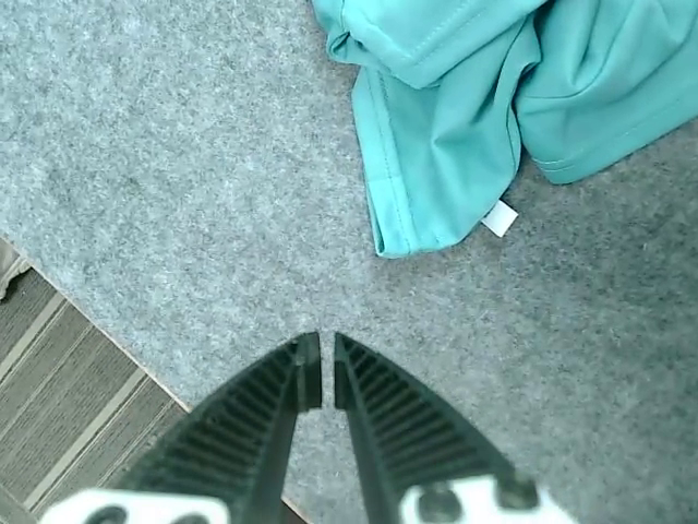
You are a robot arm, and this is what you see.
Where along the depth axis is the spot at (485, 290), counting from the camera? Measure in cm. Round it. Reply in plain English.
The depth is 25 cm.
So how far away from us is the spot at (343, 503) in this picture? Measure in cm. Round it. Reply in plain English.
That's 28 cm.
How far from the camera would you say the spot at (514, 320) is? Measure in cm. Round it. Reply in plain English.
Depth: 25 cm.
